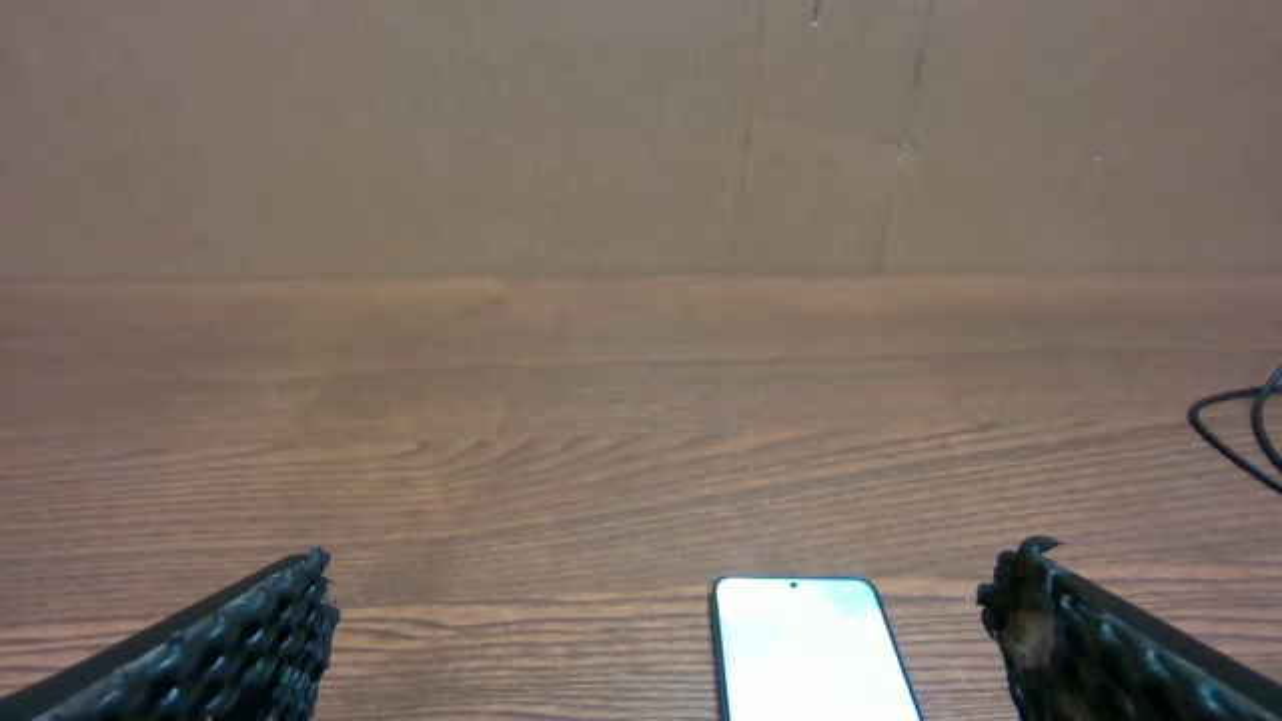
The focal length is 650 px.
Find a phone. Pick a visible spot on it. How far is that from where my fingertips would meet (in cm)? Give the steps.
Where the fingertips would meet: pixel (636, 592), depth ≈ 9.5 cm
Phone: pixel (806, 645), depth ≈ 27.3 cm
Ahead = object depth - fingertip depth = 27.3 - 9.5 = 17.8 cm
Right of the fingertips ≈ 7.0 cm
Down from the fingertips ≈ 8.6 cm
Straight-line distance = √(ahead² + right² + down²) = √(17.8² + 7.0² + 8.6²) = 21.0 cm
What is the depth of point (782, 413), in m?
0.427
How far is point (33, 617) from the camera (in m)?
0.280
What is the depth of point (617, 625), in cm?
28.6
